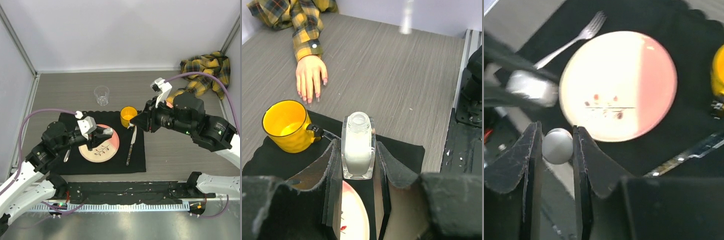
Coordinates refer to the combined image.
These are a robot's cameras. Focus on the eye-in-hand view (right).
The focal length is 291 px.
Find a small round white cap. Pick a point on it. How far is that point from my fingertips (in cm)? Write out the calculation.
Where the fingertips would meet: pixel (559, 130), depth ≈ 14.9 cm
Small round white cap: pixel (557, 145), depth ≈ 12.5 cm
Ahead = object depth - fingertip depth = 12.5 - 14.9 = -2.4 cm
Right of the fingertips ≈ -0.1 cm
Down from the fingertips ≈ 0.4 cm
Total distance = √(ahead² + right² + down²) = √((-2.4)² + (-0.1)² + 0.4²) = 2.4 cm
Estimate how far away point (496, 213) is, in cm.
4.4
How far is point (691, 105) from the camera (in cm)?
46.4
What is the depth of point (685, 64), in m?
0.490
